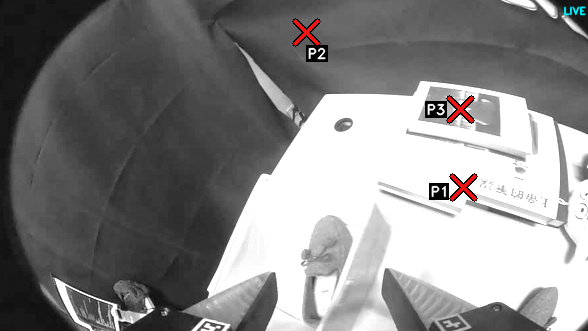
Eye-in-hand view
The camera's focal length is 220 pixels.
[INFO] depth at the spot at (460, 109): 0.317 meters.
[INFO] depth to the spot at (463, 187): 0.266 meters.
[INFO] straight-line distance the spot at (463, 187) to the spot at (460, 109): 0.182 meters.
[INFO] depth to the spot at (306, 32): 0.592 meters.
